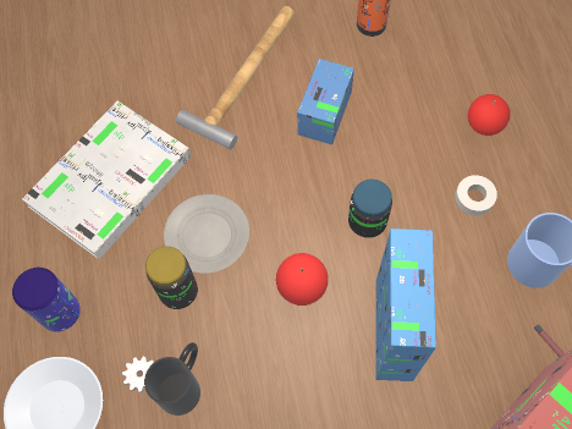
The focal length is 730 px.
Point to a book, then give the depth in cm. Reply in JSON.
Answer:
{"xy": [108, 179], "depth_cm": 122.2}

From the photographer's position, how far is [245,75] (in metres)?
1.311

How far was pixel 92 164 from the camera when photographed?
48.61 inches

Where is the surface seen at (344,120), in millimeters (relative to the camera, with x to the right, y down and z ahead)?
(103, -168, 1296)

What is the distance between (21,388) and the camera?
1096mm

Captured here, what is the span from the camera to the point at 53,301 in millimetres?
1047

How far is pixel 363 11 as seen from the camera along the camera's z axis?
1319 millimetres

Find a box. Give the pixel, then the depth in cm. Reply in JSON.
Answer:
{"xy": [555, 414], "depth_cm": 80.7}

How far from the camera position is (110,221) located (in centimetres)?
119.0

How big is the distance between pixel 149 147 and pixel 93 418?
0.453 metres

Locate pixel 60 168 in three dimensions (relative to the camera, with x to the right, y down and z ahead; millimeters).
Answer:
(-381, -78, 1233)

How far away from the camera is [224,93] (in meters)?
1.296

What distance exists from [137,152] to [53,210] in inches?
6.67

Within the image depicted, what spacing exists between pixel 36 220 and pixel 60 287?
0.692 ft

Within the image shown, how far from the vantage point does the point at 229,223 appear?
1212mm
